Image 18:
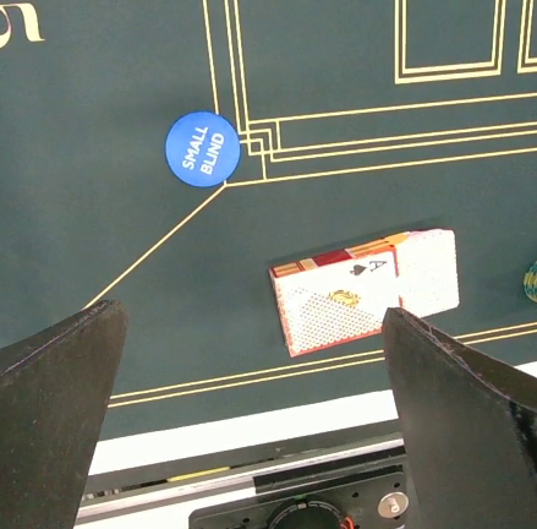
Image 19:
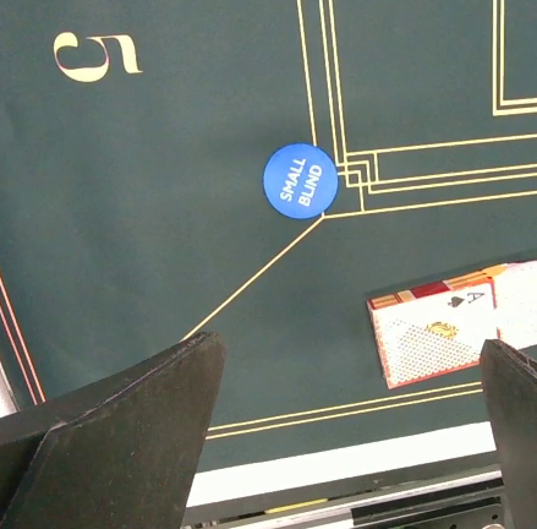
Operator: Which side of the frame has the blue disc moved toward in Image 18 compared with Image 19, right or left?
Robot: left
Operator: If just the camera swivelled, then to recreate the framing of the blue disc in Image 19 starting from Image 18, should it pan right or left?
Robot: left
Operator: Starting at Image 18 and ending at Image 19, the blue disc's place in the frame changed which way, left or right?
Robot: right
